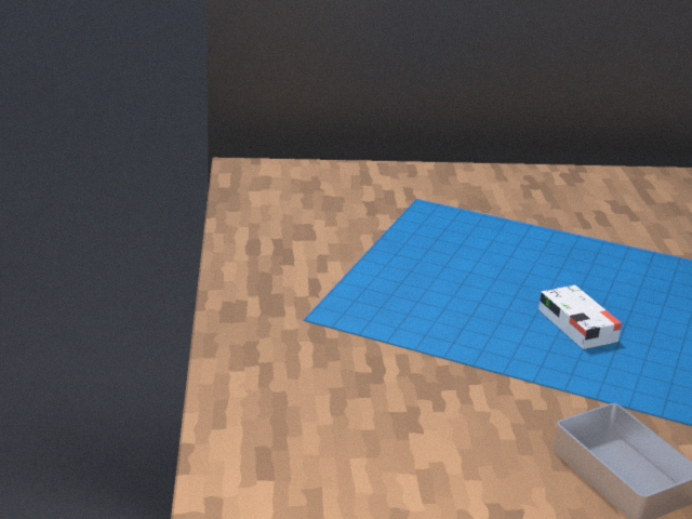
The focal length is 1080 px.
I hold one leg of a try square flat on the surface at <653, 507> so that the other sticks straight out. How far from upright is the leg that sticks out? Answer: 90°
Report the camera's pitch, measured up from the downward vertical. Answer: 62°
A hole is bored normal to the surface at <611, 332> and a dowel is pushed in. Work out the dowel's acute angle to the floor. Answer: 0°
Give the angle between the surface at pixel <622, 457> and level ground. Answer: 0°
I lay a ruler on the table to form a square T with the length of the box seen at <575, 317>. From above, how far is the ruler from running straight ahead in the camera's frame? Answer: 66°
